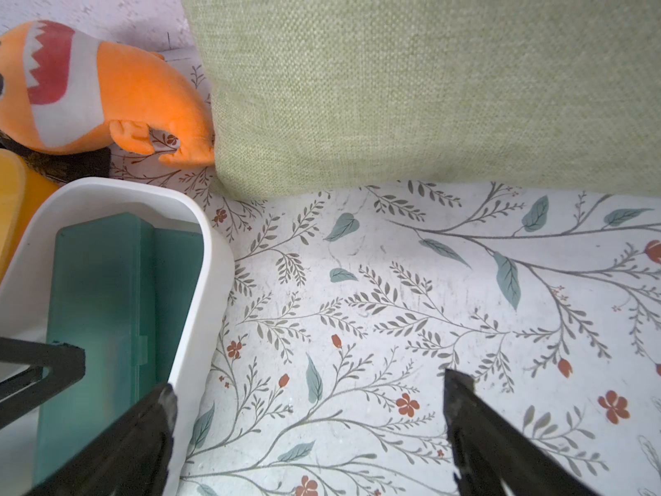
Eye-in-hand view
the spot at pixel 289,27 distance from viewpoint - 12.9 cm.
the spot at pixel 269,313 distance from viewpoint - 23.2 cm.
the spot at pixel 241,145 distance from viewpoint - 21.3 cm.
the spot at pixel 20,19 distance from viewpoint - 31.4 cm.
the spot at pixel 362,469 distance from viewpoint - 20.0 cm.
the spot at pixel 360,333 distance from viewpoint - 22.1 cm.
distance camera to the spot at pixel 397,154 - 17.9 cm.
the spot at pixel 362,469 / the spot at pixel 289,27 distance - 25.7 cm.
